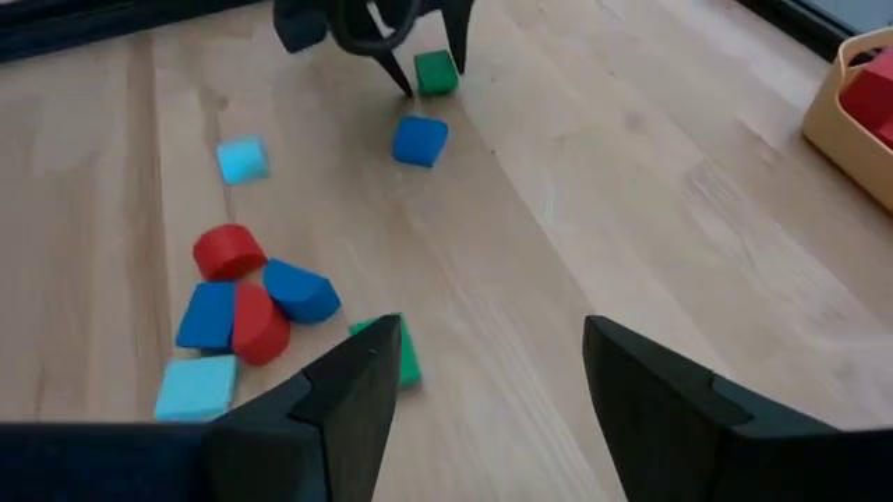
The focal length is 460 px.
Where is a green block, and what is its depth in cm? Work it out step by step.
Location: (436, 69)
Endpoints: (418, 76), (455, 70)
Span in the image = sqrt((455 - 418)^2 + (76 - 70)^2) = 37 px
True span ≈ 3.0 cm
Distance from the camera = focal length * true span / span in the image = 460 * 3.0 / 37 = 37.3 cm
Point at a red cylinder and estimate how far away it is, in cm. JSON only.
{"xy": [228, 253], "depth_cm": 27.3}
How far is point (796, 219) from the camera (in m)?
0.290
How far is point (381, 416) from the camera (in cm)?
8.8
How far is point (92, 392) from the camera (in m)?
0.249
